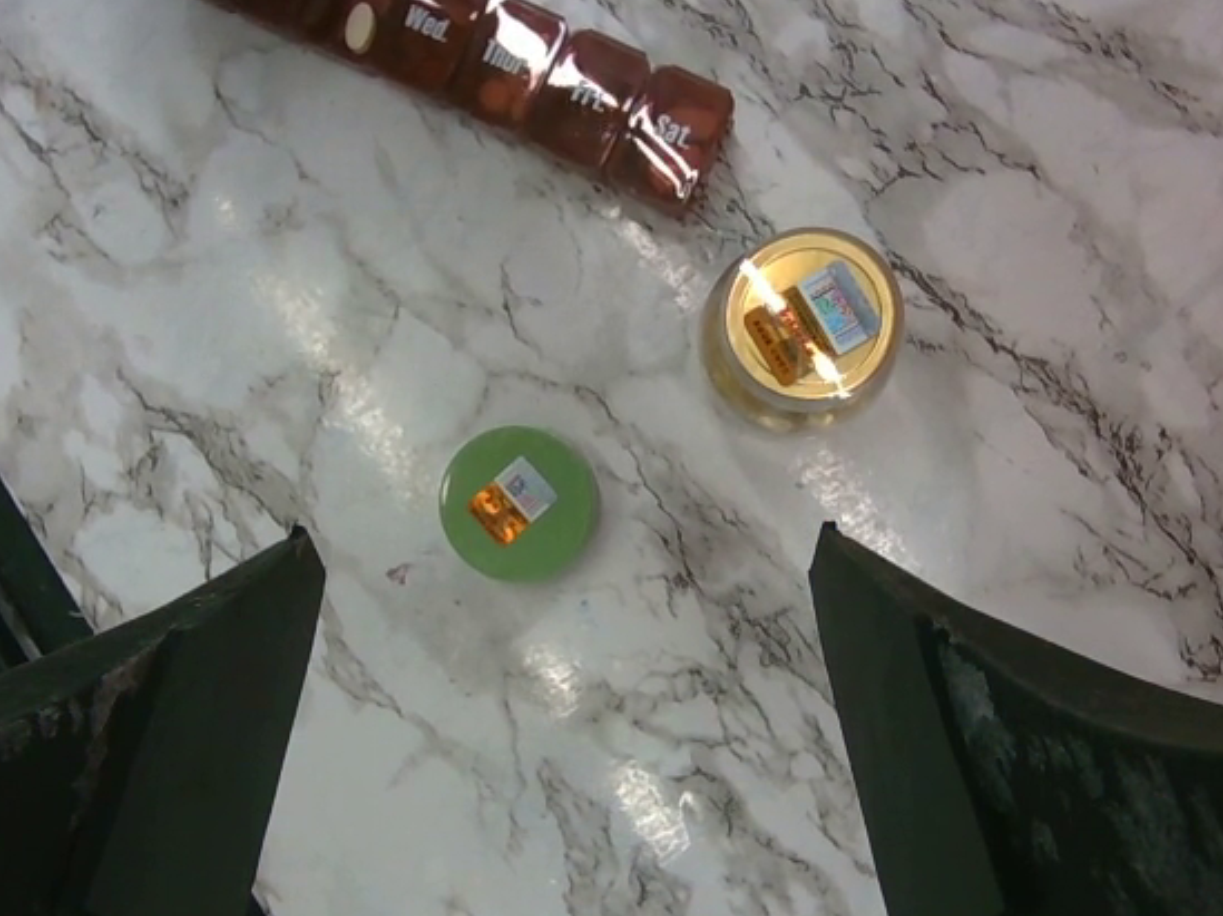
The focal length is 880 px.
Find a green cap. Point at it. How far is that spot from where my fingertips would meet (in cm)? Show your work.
Where the fingertips would meet: at (562, 562), depth ≈ 14.9 cm
Green cap: at (515, 495), depth ≈ 27.6 cm
Ahead = object depth - fingertip depth = 27.6 - 14.9 = 12.7 cm
Right of the fingertips ≈ -2.0 cm
Down from the fingertips ≈ -0.4 cm
Distance = √(ahead² + right² + down²) = √(12.7² + (-2.0)² + (-0.4)²) = 12.9 cm
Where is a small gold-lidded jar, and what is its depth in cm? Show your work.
Location: (803, 319)
Edges: (756, 253), (851, 408)
Span in the image = √((851 - 756)² + (408 - 253)²) = 182 px
True span ≈ 4.1 cm
Distance = focal length · true span / span in the image = 880 · 4.1 / 182 = 19.8 cm
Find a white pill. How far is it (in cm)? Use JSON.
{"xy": [361, 16], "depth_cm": 29.0}
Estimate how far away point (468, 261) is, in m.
0.297
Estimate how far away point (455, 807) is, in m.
0.296
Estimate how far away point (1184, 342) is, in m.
0.268
